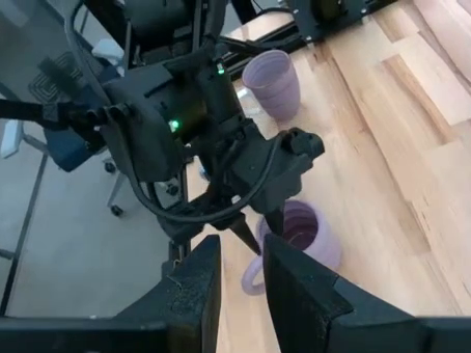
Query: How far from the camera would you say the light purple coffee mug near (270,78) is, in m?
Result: 0.579m
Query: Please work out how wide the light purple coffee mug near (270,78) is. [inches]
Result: 3.0in
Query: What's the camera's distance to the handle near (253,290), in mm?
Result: 426mm
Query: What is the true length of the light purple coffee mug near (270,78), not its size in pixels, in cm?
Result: 11.5cm
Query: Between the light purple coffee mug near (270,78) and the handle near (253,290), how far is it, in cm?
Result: 35.7cm
